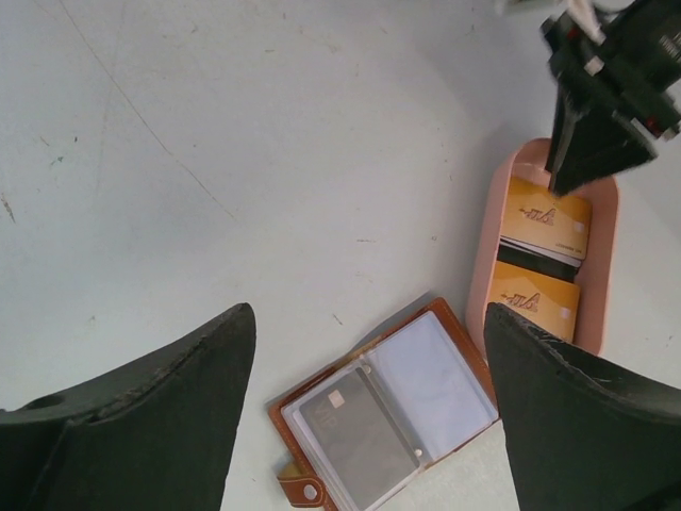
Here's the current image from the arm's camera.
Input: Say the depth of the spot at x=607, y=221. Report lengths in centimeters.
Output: 36.9 cm
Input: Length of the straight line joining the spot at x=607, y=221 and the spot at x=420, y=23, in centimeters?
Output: 24.4 cm
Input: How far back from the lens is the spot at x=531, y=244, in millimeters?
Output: 373 mm
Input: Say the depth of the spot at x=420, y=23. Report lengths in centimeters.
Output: 41.8 cm
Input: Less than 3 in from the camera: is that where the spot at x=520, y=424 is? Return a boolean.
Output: False
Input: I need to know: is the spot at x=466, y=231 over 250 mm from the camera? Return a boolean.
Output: True
